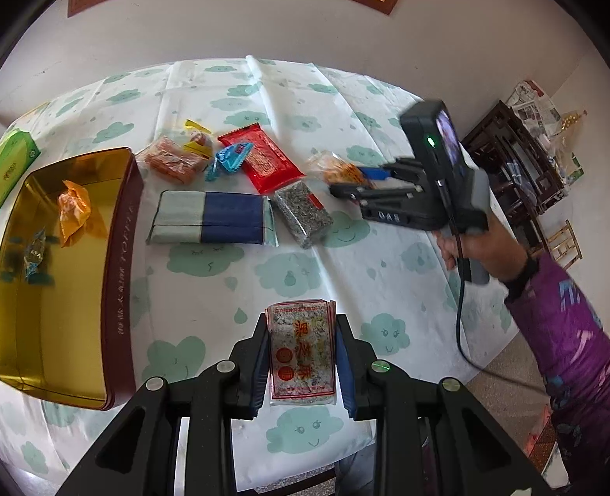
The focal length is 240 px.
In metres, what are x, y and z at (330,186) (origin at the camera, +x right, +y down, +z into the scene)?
(0.031, -0.073, 0.278)

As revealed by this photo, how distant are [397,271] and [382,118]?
0.343m

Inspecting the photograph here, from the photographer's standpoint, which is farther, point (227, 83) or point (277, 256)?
point (227, 83)

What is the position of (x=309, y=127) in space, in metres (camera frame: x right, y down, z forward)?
(0.008, -0.185, 0.339)

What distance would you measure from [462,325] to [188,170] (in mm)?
393

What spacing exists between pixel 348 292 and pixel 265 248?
93mm

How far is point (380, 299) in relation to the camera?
244 millimetres

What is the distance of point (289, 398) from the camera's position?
99mm

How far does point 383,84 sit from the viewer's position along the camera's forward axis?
56.0 cm

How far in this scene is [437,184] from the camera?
0.579 feet

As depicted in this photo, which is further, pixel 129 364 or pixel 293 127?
pixel 293 127

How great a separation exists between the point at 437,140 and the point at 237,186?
0.204 meters

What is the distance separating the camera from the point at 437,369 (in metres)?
0.226

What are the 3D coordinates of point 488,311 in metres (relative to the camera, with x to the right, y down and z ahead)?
(0.303, 0.099, 0.299)

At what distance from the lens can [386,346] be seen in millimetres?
222

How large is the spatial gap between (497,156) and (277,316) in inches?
104.32

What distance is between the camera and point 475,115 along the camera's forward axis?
1.507m

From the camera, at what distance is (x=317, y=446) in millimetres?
160

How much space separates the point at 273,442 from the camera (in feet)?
0.501

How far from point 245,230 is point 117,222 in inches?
4.63

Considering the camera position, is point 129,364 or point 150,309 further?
point 150,309

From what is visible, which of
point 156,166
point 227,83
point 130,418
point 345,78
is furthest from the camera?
point 345,78

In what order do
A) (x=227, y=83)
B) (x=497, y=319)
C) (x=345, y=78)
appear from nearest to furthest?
(x=497, y=319) → (x=227, y=83) → (x=345, y=78)
